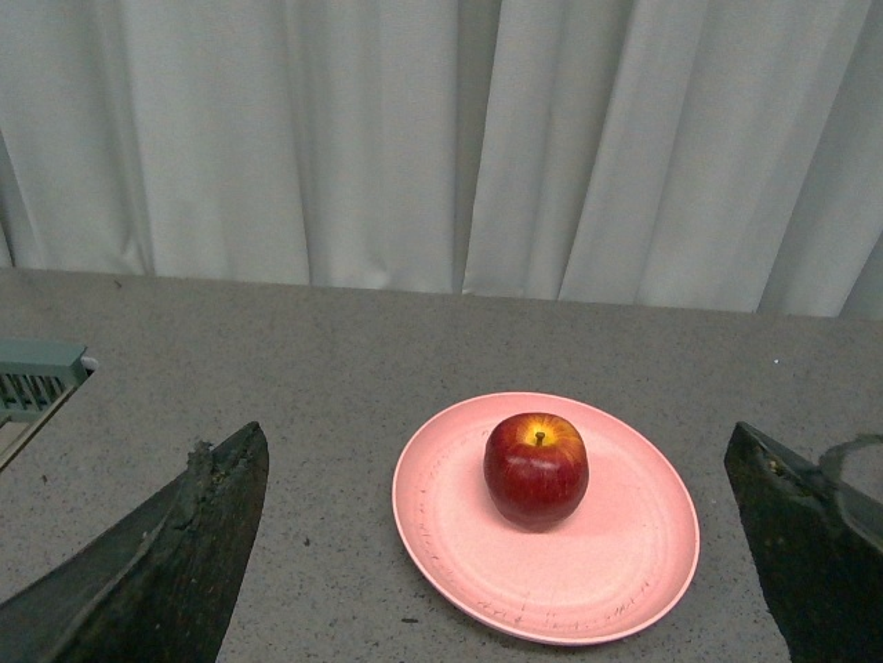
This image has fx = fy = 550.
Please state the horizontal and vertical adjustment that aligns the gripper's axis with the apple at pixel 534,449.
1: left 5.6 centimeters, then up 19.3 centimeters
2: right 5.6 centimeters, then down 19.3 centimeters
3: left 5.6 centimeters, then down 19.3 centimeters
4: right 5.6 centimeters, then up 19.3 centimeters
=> 2
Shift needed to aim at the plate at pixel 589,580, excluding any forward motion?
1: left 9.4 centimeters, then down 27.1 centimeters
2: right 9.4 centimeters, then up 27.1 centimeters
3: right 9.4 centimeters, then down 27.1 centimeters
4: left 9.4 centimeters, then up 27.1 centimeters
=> 3
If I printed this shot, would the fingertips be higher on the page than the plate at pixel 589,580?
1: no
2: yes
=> 2
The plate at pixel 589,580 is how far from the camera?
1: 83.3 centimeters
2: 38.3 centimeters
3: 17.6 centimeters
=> 2
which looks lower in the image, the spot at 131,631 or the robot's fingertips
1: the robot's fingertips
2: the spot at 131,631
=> 2
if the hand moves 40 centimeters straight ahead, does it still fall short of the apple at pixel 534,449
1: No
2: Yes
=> 1
